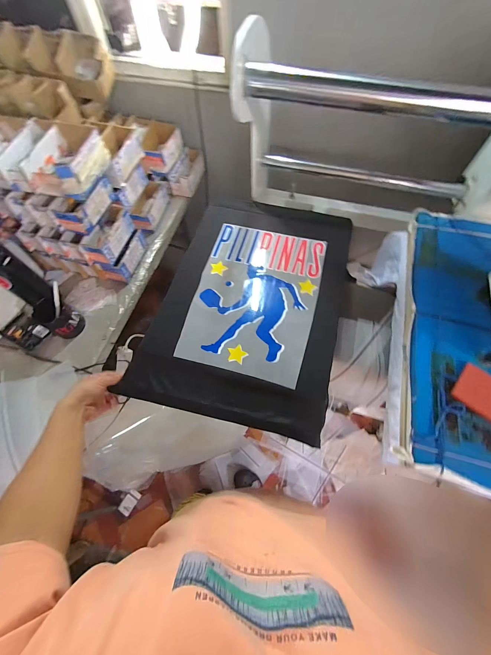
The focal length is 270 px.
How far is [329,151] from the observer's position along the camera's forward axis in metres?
0.819

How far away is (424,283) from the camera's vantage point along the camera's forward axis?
2.014 feet

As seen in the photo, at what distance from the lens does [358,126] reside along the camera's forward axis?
74.3 centimetres

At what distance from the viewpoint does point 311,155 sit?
33.65 inches

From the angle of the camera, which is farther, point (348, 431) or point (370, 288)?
point (348, 431)

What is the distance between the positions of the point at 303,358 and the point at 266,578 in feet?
1.261

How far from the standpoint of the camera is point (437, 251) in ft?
2.180

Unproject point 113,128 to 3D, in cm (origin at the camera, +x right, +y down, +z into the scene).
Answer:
(-38.5, -58.1, 79.9)

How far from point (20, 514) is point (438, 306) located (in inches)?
30.50

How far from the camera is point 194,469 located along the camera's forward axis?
1.294 m

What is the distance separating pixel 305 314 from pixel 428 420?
0.994ft

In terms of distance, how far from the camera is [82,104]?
882mm

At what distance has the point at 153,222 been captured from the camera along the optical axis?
0.905 metres

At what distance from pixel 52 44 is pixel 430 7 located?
979mm

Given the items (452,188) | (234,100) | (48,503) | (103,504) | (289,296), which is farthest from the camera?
(103,504)

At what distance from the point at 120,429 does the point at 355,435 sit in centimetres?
106.4

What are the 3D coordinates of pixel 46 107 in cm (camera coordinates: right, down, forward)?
(-52.4, -57.8, 71.9)

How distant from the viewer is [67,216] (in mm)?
671

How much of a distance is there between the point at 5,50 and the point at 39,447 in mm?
1162

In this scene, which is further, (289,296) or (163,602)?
(289,296)

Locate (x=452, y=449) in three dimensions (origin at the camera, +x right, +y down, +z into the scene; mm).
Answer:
(344, 203, 454)

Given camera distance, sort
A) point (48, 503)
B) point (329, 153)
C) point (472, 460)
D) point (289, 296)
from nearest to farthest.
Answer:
point (48, 503) < point (472, 460) < point (289, 296) < point (329, 153)
